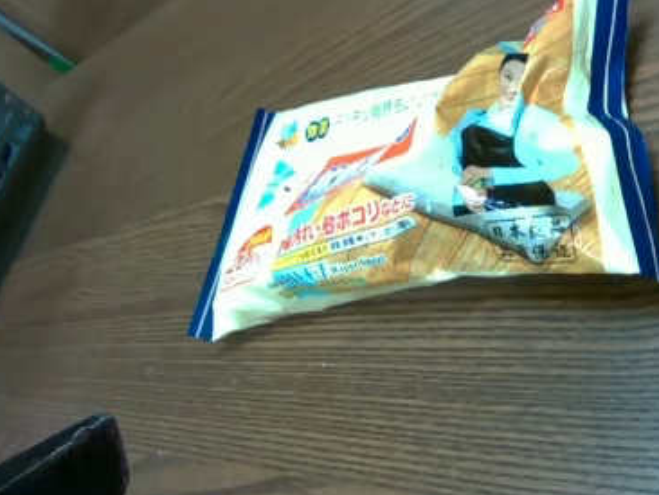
The gap between the jaw tips and the packet at pixel 427,182 is about 11.6 centimeters.
